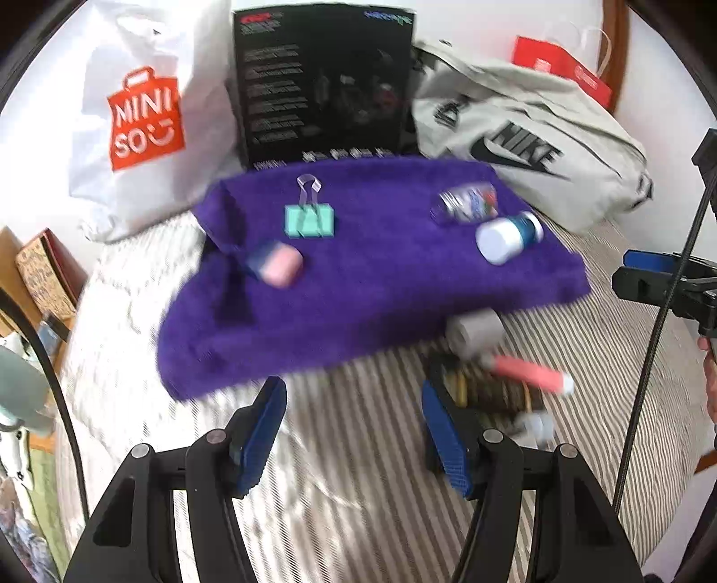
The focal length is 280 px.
<question>What's the depth to point x=308, y=245? Answer in a sentence.</question>
<answer>Point x=308, y=245 sits about 23.4 centimeters away.</answer>
<question>What's the depth to point x=166, y=277? Answer in a sentence.</question>
<answer>Point x=166, y=277 sits about 21.8 centimeters away.</answer>
<question>What's the depth to point x=542, y=457? Answer in a sentence.</question>
<answer>Point x=542, y=457 sits about 6.4 centimeters away.</answer>
<question>What's the depth to point x=527, y=496? Answer in a sentence.</question>
<answer>Point x=527, y=496 sits about 12.2 centimeters away.</answer>
<question>What's the depth to point x=460, y=426? Answer in a sentence.</question>
<answer>Point x=460, y=426 sits about 7.9 centimeters away.</answer>
<question>What's the depth to point x=533, y=139? Answer in a sentence.</question>
<answer>Point x=533, y=139 sits about 24.1 centimeters away.</answer>
